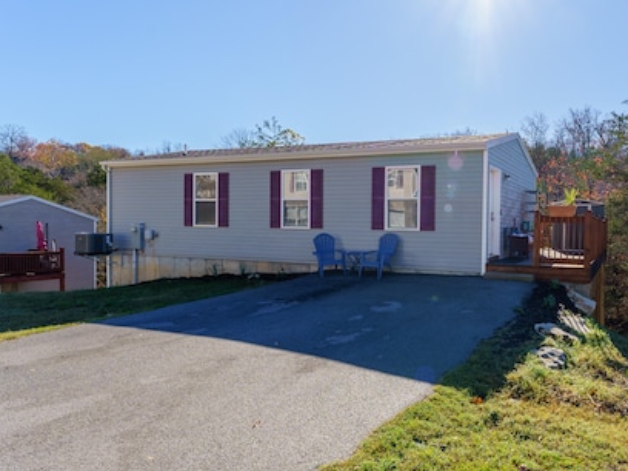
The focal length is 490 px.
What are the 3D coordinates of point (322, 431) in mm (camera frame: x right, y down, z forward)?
(63, 1245, 3175)

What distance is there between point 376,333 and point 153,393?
259 centimetres

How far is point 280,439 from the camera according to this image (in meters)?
3.08

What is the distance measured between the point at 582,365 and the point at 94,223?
2153 centimetres

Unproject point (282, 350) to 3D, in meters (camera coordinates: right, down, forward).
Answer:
(-0.31, 1.18, 5.16)

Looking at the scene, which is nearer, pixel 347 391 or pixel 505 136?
pixel 347 391

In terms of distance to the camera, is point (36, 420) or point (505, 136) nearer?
point (36, 420)

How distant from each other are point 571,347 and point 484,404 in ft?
7.49

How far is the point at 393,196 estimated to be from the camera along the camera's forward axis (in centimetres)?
999

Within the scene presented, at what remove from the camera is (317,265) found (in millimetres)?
10600

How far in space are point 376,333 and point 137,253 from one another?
9241mm

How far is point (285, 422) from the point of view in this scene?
10.9 ft

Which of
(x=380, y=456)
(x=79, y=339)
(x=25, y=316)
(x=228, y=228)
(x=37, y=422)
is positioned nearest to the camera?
(x=380, y=456)

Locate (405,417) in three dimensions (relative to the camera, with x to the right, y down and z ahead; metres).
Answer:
(0.62, 1.23, 3.31)

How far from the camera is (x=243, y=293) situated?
892cm

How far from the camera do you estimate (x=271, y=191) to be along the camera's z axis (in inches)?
446

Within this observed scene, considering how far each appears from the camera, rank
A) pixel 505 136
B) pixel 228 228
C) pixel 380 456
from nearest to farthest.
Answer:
pixel 380 456, pixel 505 136, pixel 228 228

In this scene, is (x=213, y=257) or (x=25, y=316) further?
(x=213, y=257)

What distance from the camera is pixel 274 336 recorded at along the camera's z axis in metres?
5.73

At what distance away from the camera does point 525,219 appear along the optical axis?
12.5 meters

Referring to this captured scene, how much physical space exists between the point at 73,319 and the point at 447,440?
6292 millimetres

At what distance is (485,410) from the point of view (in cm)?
348

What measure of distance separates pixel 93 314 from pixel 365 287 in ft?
14.3
